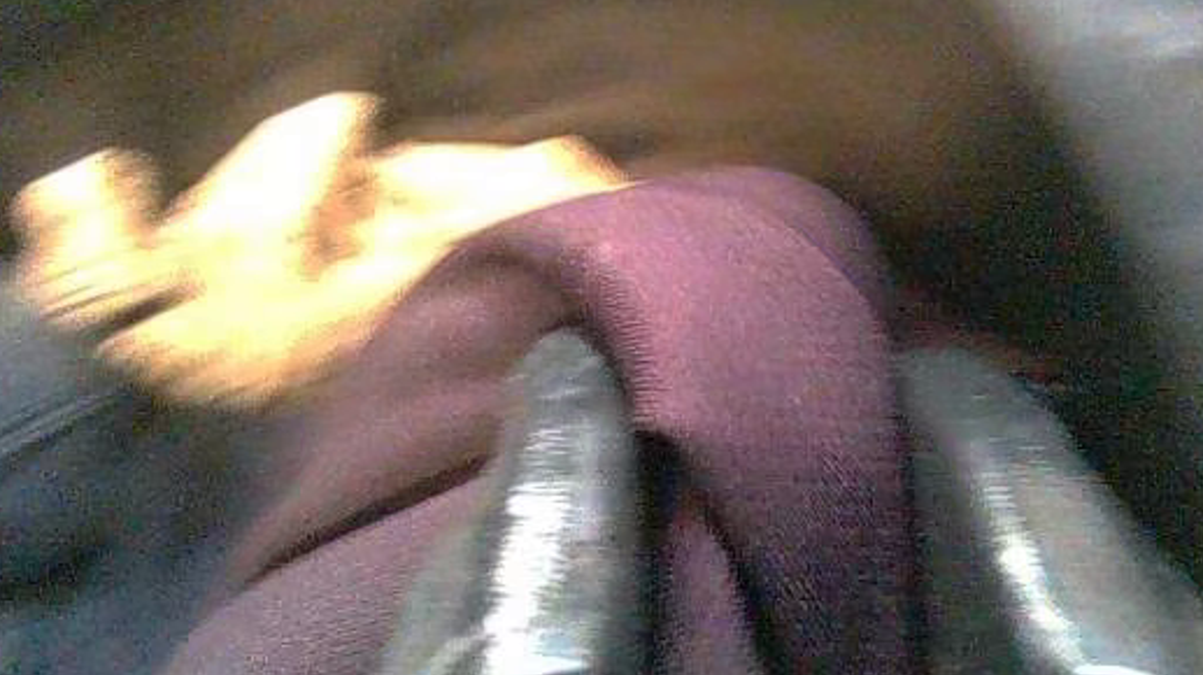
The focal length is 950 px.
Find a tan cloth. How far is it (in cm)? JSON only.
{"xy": [278, 250], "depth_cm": 22.4}
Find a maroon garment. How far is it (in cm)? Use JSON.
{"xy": [720, 331], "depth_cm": 8.2}
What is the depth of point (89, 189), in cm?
23.1
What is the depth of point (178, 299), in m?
0.22
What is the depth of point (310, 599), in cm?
9.5
